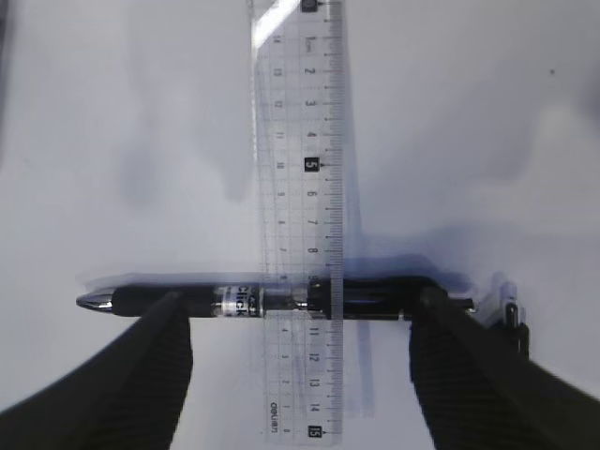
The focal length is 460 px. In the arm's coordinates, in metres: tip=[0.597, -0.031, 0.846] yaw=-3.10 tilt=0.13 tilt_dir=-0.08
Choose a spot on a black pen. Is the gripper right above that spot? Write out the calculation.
Black pen: pixel (273, 299)
Where the gripper would land: (311, 229)
Offset right in the image ≈ -0.013 m
Offset up in the image ≈ -0.028 m
Image right, in the arm's axes = (cos(yaw), sin(yaw)) = (cos(-3.10), sin(-3.10)) = (-0.999, -0.042)
Image up, in the arm's axes = (-sin(yaw), cos(yaw)) = (0.042, -0.999)
Move = offset right × image right + offset up × image up = -0.013 × (-0.999, -0.042) + (-0.028) × (0.042, -0.999) = (0.012, 0.029) m
Goal = tip + move = (0.597, -0.031) + (0.012, 0.029) = (0.609, -0.002) m
Distance to move = √(0.012² + 0.029²) = 0.031 m
Lined up (within 0.02 m)? 0.031 ≥ 0.02, so no
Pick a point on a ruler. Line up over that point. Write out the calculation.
Ruler: pixel (297, 187)
Where the gripper would land: (311, 229)
Offset right in the image ≈ -0.005 m
Offset up in the image ≈ 0.014 m
Image right, in the arm's axes = (cos(yaw), sin(yaw)) = (cos(-3.10), sin(-3.10)) = (-0.999, -0.042)
Image up, in the arm's axes = (-sin(yaw), cos(yaw)) = (0.042, -0.999)
Move = offset right × image right + offset up × image up = -0.005 × (-0.999, -0.042) + 0.014 × (0.042, -0.999) = (0.006, -0.014) m
Goal = tip + move = (0.597, -0.031) + (0.006, -0.014) = (0.603, -0.045) m
Distance to move = √(0.006² + (-0.014)²) = 0.015 m
Lined up already (within 0.02 m)? 0.015 < 0.02, so yes
